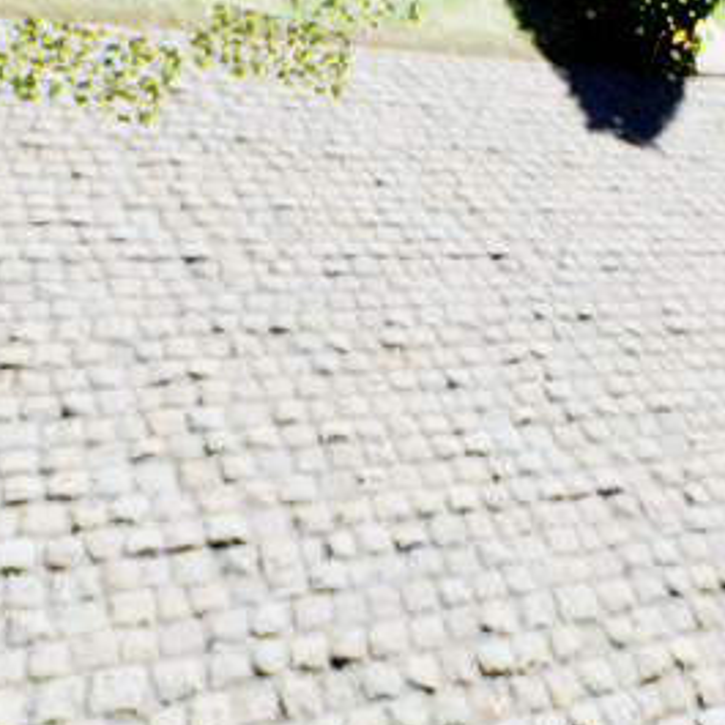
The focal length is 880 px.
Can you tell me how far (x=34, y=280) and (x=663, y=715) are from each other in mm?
4971

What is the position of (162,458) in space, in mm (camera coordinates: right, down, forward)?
(-1147, 546, 5637)

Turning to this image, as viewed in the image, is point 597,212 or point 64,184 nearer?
point 64,184

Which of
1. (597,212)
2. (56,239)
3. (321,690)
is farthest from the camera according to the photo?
(597,212)

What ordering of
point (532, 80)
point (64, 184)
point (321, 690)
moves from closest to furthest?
point (321, 690)
point (64, 184)
point (532, 80)

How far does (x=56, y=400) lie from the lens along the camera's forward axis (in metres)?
5.84

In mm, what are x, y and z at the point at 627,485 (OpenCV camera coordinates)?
(1851, 838, 5915)

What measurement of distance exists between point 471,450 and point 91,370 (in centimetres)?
252

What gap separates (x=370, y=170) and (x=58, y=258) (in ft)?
9.31

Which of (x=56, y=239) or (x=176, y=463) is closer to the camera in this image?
(x=176, y=463)

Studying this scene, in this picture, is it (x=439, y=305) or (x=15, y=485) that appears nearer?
(x=15, y=485)

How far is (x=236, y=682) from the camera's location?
4.74 meters

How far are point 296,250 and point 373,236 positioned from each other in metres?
0.69

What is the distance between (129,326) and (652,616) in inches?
155

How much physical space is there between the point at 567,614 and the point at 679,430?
1.89m

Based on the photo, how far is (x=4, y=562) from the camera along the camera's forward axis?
5070mm

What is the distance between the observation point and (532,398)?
6.38 meters

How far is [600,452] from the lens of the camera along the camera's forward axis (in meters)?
6.09

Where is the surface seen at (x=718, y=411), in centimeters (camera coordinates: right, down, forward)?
(279, 38, 653)

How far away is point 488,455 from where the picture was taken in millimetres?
5950

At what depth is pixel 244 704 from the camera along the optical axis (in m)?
4.67

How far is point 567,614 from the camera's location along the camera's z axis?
5.19 meters

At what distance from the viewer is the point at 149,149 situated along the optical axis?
7856 mm
